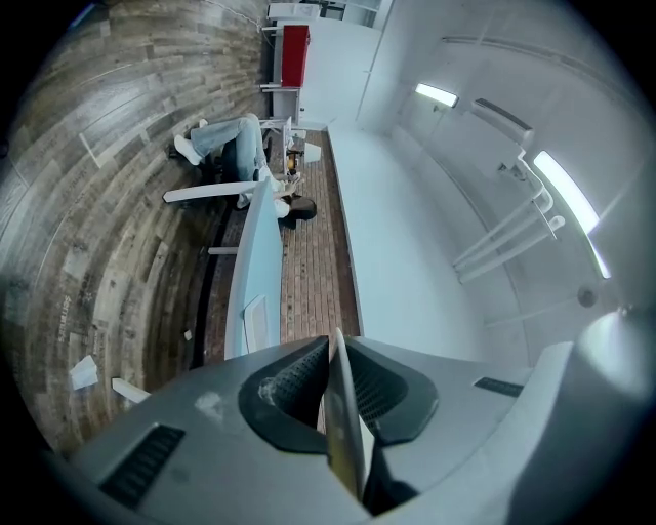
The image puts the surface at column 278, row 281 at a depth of 1195 mm.
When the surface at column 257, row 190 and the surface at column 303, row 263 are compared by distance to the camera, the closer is the surface at column 257, row 190.
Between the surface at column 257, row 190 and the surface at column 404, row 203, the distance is 1930 mm.
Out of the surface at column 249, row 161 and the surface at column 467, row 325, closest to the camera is the surface at column 249, row 161.
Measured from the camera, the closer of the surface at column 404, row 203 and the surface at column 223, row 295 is the surface at column 223, row 295.
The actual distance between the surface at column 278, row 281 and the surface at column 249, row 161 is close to 916 mm.
